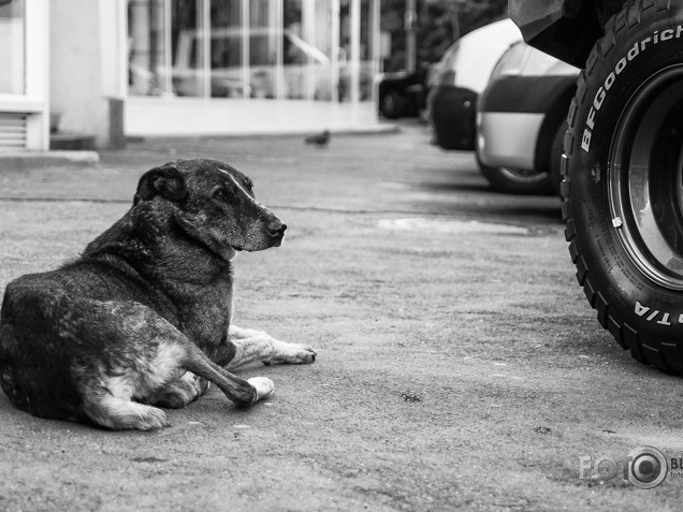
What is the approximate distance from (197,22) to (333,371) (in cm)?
3310

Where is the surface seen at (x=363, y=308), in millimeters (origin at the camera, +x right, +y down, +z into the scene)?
(114, 273, 10196)

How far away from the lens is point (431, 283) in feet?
37.8

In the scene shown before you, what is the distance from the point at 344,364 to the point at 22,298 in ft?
6.11

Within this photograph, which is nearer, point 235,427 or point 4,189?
point 235,427

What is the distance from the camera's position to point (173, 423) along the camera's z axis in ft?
21.4

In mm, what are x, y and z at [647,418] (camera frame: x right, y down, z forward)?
(1050, 557, 6756)

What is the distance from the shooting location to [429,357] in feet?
27.3

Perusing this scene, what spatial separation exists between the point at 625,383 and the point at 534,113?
9.32 meters

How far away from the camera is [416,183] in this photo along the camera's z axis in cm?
2369

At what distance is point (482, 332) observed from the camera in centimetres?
924

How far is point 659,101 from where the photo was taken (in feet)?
26.4

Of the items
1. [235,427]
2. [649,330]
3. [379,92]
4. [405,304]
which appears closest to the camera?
[235,427]

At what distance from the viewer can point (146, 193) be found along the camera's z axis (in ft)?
25.4

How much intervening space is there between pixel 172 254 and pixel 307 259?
5184 millimetres

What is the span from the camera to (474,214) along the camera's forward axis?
17955mm

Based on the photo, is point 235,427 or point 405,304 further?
point 405,304

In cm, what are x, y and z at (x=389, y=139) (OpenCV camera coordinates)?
(114, -280, 4710)

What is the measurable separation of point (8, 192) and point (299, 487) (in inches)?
485

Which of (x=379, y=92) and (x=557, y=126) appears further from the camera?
(x=379, y=92)

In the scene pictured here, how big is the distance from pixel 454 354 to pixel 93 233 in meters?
5.74

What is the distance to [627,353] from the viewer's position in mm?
8433

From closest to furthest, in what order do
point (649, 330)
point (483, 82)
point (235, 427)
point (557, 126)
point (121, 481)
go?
1. point (121, 481)
2. point (235, 427)
3. point (649, 330)
4. point (557, 126)
5. point (483, 82)
